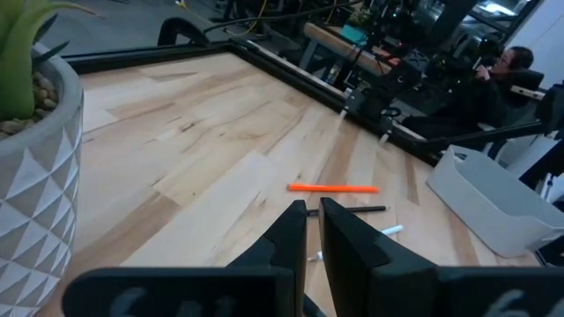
### Say someone nudges the white faceted pot at (40, 152) straight away from the middle of the picture. Would it slide right or left?
left

### If air were blown at the white faceted pot at (40, 152) from the photo's middle outward, which way would the white faceted pot at (40, 152) be pushed, right or left?
left

